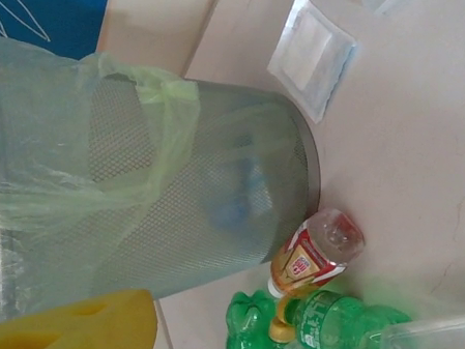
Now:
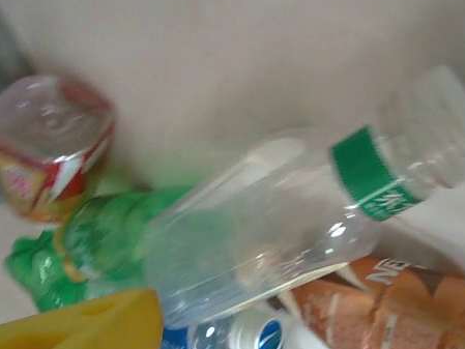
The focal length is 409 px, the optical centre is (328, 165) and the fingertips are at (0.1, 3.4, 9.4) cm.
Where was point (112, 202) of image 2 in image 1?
[343, 300]
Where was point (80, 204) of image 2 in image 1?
[314, 291]
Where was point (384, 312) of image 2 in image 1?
out of view
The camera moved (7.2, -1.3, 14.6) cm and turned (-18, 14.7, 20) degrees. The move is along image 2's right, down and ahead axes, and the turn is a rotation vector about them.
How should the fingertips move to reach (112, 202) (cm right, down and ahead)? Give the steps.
In image 1: (343, 300)
Lens distortion: small
With the camera's turn undone = (343, 300) rotated by (18, -14.7, -20) degrees = (262, 175)
Disparity in x = 262 − 112 = 150 px
Pixels from centre = 262 − 328 = -66 px
Depth = (focal length × move right − pixels from centre × move ahead) / disparity = (409 × 7.2 − (-66) × 14.6) / 150 = (2944.8 − (-963.6)) / 150 = 3908.4 / 150 = 26.1 cm
Right of the camera ≈ -14.0 cm
Down from the camera ≈ 2.4 cm
From the fingertips = (right, down, depth) − fingertips = (-14.0, 2.4, 26.1) − (0.1, 3.4, 9.4) = (-14.1, -1.0, 16.7) cm
Between the fingers? no
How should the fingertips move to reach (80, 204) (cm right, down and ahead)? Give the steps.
In image 1: (314, 291)
Lens distortion: small
With the camera's turn undone = (314, 291) rotated by (18, -14.7, -20) degrees = (232, 178)
Disparity in x = 232 − 80 = 152 px
Pixels from centre = 232 − 328 = -96 px
Depth = (focal length × move right − pixels from centre × move ahead) / disparity = (409 × 7.2 − (-96) × 14.6) / 152 = (2944.8 − (-1401.6)) / 152 = 4346.4 / 152 = 28.6 cm
Right of the camera ≈ -17.6 cm
Down from the camera ≈ 2.7 cm
From the fingertips = (right, down, depth) − fingertips = (-17.6, 2.7, 28.6) − (0.1, 3.4, 9.4) = (-17.7, -0.7, 19.2) cm
Between the fingers? no
